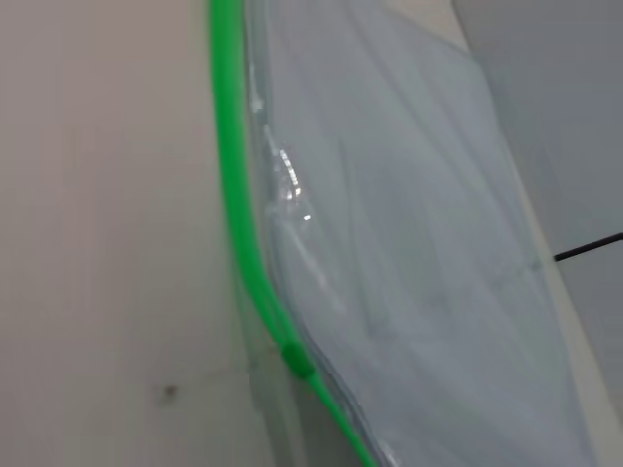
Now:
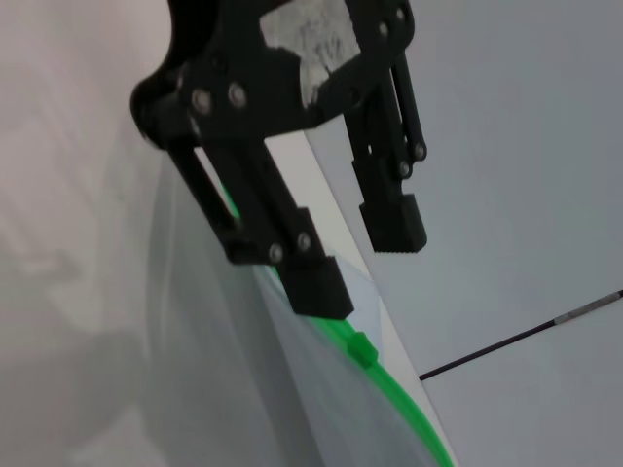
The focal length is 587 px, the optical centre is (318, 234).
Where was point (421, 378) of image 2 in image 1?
[554, 259]
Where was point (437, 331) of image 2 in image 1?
[584, 201]
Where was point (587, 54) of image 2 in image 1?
out of view
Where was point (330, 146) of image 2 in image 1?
out of view
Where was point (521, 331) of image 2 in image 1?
out of view
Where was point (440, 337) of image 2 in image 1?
[588, 208]
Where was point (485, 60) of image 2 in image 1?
out of view
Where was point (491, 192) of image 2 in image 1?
out of view
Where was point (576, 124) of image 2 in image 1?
out of view
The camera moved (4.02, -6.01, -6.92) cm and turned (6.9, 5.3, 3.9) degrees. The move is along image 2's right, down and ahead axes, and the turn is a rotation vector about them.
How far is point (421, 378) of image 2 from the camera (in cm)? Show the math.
Match in image 1: (554, 259)
Lens distortion: small
Without the rotation = (554, 259) rotated by (-6.9, -5.3, -3.9) degrees = (499, 315)
Parallax in x = 499 − 421 = 78 px
Pixels from centre = 499 − 318 = 181 px
Depth = (focal length × move right − pixels from centre × move ahead) / parallax = (587 × 4.02 − 181 × (-6.92)) / 78 = (2359.74 − (-1252.52)) / 78 = 3612.26 / 78 = 46.3 cm
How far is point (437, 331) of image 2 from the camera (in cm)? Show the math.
Match in image 1: (584, 201)
Lens distortion: small
Without the rotation = (584, 201) rotated by (-6.9, -5.3, -3.9) degrees = (520, 256)
Parallax in x = 520 − 437 = 83 px
Pixels from centre = 520 − 318 = 202 px
Depth = (focal length × move right − pixels from centre × move ahead) / parallax = (587 × 4.02 − 202 × (-6.92)) / 83 = (2359.74 − (-1397.84)) / 83 = 3757.58 / 83 = 45.3 cm
